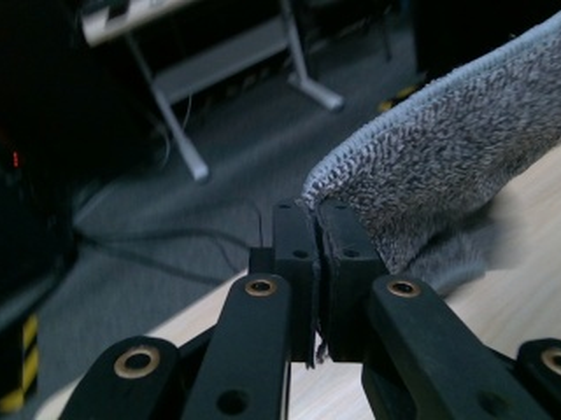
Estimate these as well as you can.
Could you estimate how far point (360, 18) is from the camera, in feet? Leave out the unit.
7.7

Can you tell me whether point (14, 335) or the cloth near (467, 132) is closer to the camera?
cloth near (467, 132)

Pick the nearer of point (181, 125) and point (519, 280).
point (519, 280)

